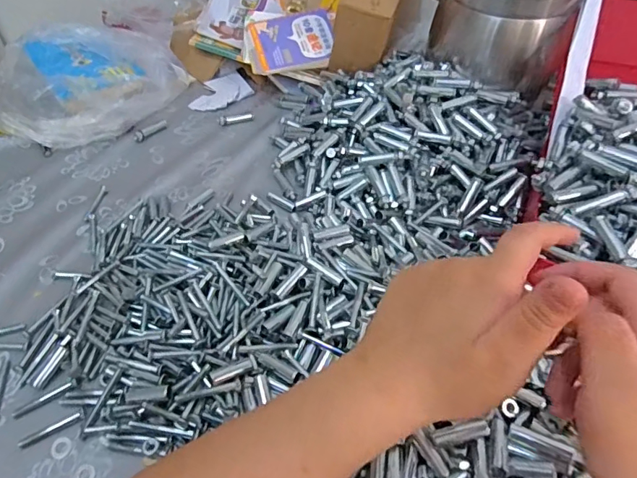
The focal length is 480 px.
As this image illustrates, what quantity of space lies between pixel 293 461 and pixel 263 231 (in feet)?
0.96

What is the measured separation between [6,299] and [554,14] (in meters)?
0.69

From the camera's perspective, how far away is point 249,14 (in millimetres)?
727

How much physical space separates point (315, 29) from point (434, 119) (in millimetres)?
252

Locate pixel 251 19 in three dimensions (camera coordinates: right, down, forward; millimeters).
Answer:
(-106, -346, 713)

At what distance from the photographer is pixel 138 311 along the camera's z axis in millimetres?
454

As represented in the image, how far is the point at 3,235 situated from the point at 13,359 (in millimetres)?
170

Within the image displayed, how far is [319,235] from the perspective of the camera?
1.656 ft

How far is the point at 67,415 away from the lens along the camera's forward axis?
39.4 cm

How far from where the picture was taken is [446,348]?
25.0 cm

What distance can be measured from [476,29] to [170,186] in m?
0.44

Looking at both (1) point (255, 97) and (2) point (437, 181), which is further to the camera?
(1) point (255, 97)

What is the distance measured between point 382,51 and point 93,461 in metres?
0.60

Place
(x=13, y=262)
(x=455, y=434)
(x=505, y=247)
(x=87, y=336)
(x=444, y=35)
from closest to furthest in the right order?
1. (x=505, y=247)
2. (x=455, y=434)
3. (x=87, y=336)
4. (x=13, y=262)
5. (x=444, y=35)

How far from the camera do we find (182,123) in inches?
26.39

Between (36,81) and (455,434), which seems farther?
(36,81)

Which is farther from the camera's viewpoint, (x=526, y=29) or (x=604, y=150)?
(x=526, y=29)

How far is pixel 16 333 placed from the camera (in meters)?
0.43

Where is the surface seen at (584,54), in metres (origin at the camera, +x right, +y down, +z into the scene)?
(0.290, -0.209, 0.572)

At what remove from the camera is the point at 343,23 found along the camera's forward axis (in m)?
0.64

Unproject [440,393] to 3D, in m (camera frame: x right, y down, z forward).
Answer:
(0.055, 0.071, 0.251)

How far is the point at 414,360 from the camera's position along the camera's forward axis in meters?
0.26

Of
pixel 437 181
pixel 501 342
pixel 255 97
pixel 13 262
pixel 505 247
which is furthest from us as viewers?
pixel 255 97
